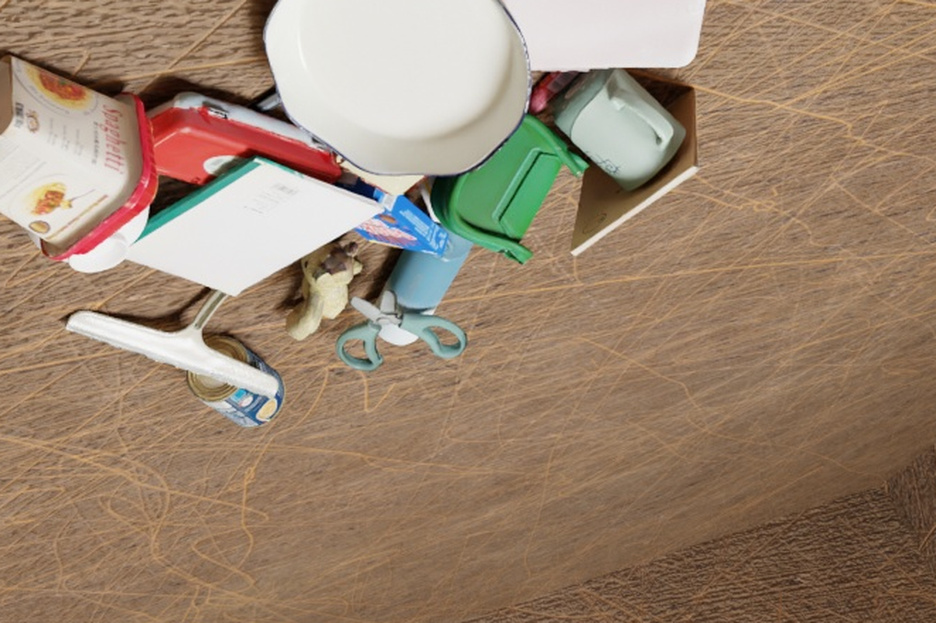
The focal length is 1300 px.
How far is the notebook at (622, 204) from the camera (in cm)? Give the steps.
Endpoints: (695, 91), (571, 254)
Real size ≈ 20.1 cm
Apparent size = √((695 − 571)² + (254 − 91)²) = 205 px
Depth = focal length × real size / apparent size = 1300 × 20.1 / 205 = 127.5 cm
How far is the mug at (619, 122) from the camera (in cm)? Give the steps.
Endpoints: (573, 83), (662, 168)
Real size ≈ 11.4 cm
Apparent size = √((662 − 573)² + (168 − 83)²) = 123 px
Depth = focal length × real size / apparent size = 1300 × 11.4 / 123 = 120.5 cm
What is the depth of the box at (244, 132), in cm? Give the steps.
Endpoints: (154, 162), (335, 158)
Real size ≈ 15.3 cm
Apparent size = √((335 − 154)² + (162 − 158)²) = 181 px
Depth = focal length × real size / apparent size = 1300 × 15.3 / 181 = 109.9 cm
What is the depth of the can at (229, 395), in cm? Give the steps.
Endpoints: (204, 339), (284, 397)
Real size ≈ 10.9 cm
Apparent size = √((284 − 204)² + (397 − 339)²) = 99 px
Depth = focal length × real size / apparent size = 1300 × 10.9 / 99 = 143.1 cm
